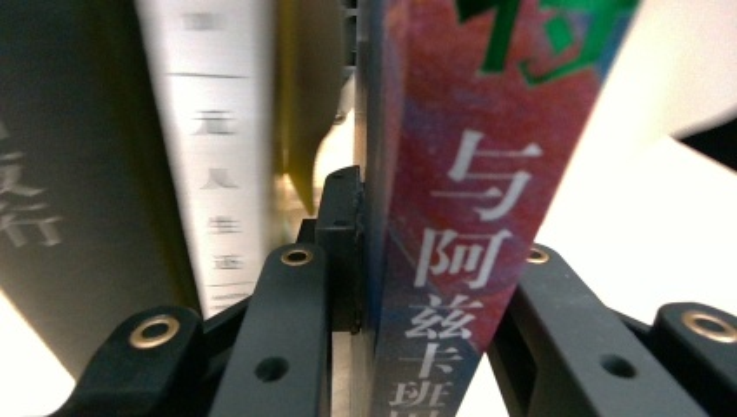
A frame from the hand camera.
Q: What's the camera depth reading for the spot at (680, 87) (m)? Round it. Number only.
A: 0.18
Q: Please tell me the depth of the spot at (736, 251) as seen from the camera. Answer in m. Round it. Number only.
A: 0.29
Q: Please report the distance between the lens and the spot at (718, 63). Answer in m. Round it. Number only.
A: 0.16
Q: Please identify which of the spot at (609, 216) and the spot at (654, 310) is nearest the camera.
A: spot at (654, 310)
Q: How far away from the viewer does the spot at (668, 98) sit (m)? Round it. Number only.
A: 0.18
